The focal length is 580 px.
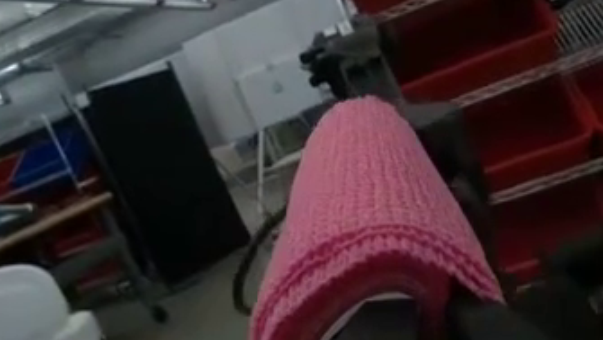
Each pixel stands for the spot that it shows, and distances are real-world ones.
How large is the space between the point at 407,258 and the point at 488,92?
1.80 metres

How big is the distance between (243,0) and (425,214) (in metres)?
5.61

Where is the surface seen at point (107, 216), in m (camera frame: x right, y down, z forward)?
(-1.335, 0.331, 4.245)

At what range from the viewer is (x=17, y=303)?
7.888 ft

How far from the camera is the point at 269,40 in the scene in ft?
17.11

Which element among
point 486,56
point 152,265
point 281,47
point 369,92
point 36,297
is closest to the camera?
point 369,92

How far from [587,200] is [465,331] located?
195.5 cm

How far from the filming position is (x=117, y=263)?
4434 millimetres

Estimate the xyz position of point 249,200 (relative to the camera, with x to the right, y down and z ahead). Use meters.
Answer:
(-0.452, 0.279, 5.350)

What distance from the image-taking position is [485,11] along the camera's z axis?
73.49 inches

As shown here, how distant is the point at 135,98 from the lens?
494.2 cm

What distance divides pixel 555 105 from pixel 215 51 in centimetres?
388.4

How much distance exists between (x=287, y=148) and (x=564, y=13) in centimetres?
367.9

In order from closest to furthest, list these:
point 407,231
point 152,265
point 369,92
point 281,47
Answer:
point 407,231, point 369,92, point 152,265, point 281,47

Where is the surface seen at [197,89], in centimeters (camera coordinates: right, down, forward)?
(-89.9, -70.9, 534.4)

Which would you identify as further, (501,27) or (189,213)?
(189,213)

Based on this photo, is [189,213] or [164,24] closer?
[189,213]

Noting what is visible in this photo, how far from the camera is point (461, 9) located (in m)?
1.88

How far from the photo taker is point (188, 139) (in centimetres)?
510.6

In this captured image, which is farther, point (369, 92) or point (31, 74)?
point (31, 74)

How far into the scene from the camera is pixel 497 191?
6.002ft

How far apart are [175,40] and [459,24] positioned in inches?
158.72

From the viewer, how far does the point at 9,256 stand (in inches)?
144.72
